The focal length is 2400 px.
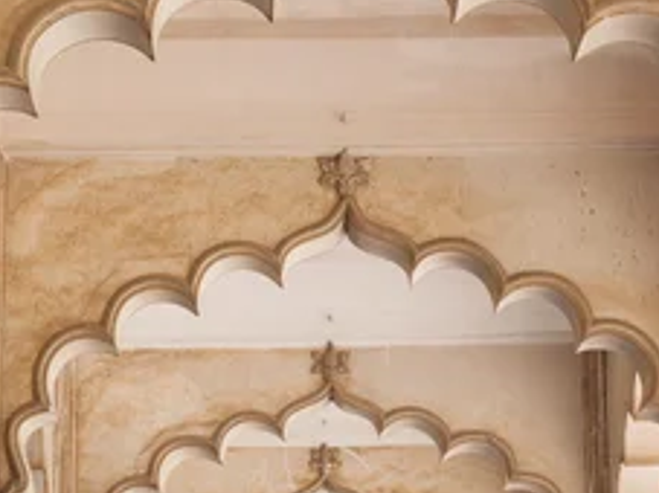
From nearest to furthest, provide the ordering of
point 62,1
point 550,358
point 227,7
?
point 62,1 → point 227,7 → point 550,358

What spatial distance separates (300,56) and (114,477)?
4512 millimetres

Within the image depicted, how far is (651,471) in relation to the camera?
14.5m

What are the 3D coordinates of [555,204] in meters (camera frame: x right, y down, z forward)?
(1.14, -0.21, 12.13)

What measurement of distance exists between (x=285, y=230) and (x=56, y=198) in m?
1.16

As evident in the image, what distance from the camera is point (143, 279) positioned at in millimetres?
11891

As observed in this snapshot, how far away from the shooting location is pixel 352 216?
12.0 metres

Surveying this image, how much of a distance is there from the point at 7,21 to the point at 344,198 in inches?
142

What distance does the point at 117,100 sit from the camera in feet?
39.1

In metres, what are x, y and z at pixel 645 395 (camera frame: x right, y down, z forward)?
(1.59, 0.75, 12.04)

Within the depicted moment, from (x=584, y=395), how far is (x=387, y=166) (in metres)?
3.73

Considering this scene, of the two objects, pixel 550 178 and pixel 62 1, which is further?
pixel 550 178

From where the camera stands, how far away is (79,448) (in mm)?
15497

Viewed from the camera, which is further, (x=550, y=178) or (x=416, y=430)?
(x=416, y=430)

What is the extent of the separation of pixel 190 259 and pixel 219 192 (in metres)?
0.38

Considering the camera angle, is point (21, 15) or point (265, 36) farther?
point (265, 36)

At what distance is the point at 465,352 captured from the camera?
1558cm

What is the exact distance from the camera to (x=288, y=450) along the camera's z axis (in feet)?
59.7

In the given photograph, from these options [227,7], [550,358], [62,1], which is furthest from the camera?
[550,358]

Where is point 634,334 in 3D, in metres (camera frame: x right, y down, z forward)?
(1.52, 0.44, 11.93)

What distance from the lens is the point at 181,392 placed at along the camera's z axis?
51.3 ft

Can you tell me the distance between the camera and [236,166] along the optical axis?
476 inches

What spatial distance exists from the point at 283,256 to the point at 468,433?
3.72 meters
